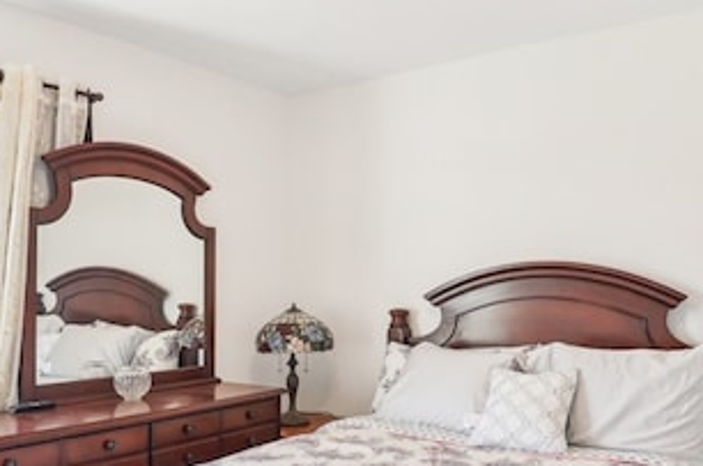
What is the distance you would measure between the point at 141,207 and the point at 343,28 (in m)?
1.27

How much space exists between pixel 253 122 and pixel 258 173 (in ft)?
0.95

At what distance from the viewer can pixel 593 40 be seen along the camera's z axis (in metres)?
3.38

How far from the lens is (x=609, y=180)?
129 inches

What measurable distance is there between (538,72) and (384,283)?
4.41 ft

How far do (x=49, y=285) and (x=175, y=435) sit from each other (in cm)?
84

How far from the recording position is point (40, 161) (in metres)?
3.15

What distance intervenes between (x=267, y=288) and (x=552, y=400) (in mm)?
2051

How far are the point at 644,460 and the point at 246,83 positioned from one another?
293 cm

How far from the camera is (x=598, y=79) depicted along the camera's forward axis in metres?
3.35

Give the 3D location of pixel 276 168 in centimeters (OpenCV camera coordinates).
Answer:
(-45, -37, 438)

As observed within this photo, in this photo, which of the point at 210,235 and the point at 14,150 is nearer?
the point at 14,150

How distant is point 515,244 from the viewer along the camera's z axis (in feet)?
11.5

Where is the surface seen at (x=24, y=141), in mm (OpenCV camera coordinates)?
(-1318, -357, 2981)

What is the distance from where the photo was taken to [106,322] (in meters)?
3.29

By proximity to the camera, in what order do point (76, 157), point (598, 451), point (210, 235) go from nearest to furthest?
point (598, 451) → point (76, 157) → point (210, 235)

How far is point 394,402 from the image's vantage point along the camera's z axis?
308 centimetres

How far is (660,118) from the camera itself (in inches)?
125

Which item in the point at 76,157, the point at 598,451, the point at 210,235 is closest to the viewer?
the point at 598,451

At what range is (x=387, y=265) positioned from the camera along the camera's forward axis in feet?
13.0

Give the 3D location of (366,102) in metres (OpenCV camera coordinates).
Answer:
(0.09, -0.73, 4.16)

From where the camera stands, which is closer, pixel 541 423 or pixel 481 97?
pixel 541 423

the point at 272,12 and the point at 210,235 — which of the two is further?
the point at 210,235
